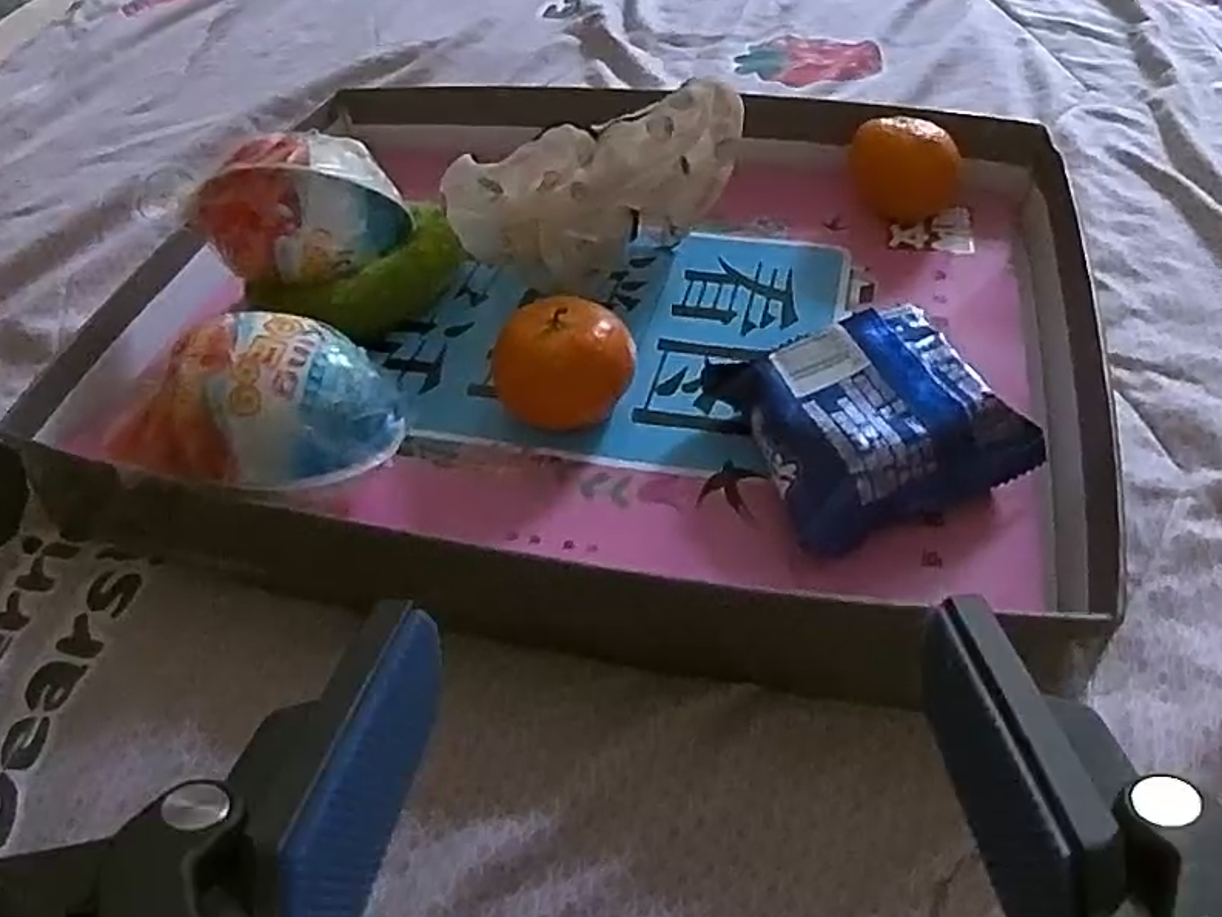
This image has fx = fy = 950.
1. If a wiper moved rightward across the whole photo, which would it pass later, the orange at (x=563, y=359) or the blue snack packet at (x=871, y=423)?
The blue snack packet
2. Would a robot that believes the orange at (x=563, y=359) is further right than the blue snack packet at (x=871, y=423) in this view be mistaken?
Yes
